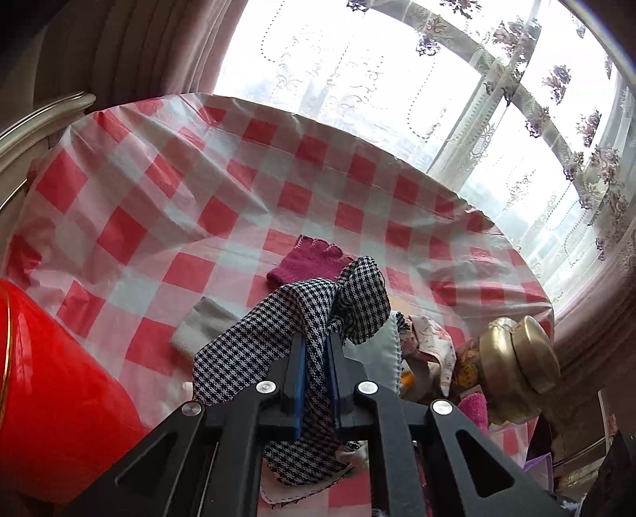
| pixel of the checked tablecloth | column 166, row 191 |
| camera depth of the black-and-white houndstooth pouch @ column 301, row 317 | 0.122 m |
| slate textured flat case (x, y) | Not found |
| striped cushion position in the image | No striped cushion in this image |
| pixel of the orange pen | Not in frame |
